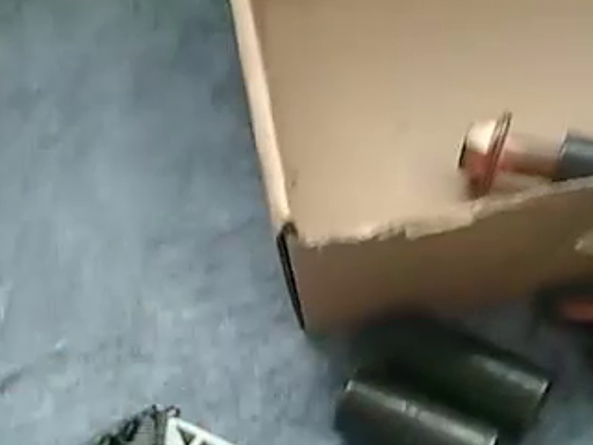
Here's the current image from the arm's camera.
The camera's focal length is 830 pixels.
Question: Who is nearer to the camera, the point at <432, 127> or the point at <480, 325>?
Answer: Of the point at <432, 127> and the point at <480, 325>, nearest the camera position is the point at <480, 325>.

Question: what's the real distance the point at <71, 360> to the point at <480, 325>
(Unit: cm)
Answer: The straight-line distance between the point at <71, 360> and the point at <480, 325> is 11 cm.

Question: Please determine whether the point at <545, 38> is closer to the camera than the point at <71, 360>. Return a boolean.
Answer: false

